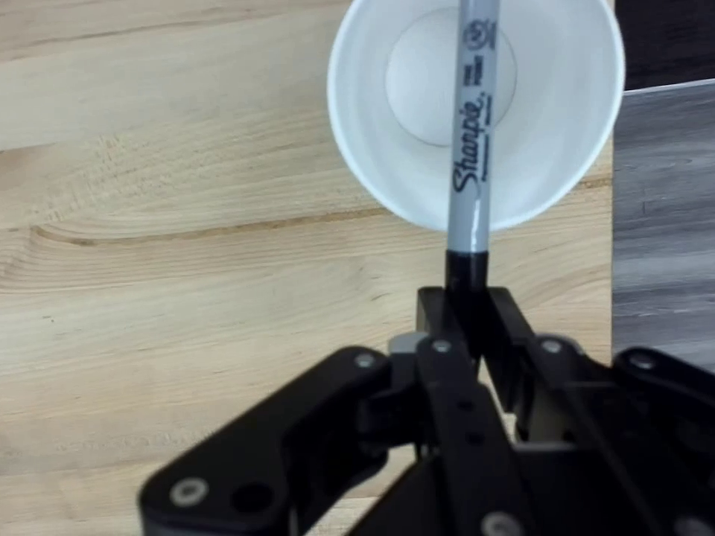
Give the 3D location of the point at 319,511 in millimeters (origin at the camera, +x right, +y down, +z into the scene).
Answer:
(-7, 48, 108)

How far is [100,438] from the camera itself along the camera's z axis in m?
0.363

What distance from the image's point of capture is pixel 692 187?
3.616 feet

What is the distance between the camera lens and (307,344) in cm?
32.5

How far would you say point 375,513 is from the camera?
0.083 m

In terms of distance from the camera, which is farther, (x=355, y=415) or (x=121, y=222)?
(x=121, y=222)

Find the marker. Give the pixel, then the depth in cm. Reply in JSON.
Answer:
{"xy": [472, 142], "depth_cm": 15.4}

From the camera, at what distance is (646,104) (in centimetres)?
105.4

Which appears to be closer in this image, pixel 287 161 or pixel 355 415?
pixel 355 415

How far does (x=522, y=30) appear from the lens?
0.213m

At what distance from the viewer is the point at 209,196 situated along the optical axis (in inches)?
11.67

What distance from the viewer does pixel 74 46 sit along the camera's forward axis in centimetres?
27.4

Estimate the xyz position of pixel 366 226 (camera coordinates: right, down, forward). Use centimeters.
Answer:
(0.5, -2.2, 29.5)

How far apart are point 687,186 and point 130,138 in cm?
114.0

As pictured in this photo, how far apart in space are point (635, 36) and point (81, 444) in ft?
3.607

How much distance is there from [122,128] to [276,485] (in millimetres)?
252

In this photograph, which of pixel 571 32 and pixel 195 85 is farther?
pixel 195 85
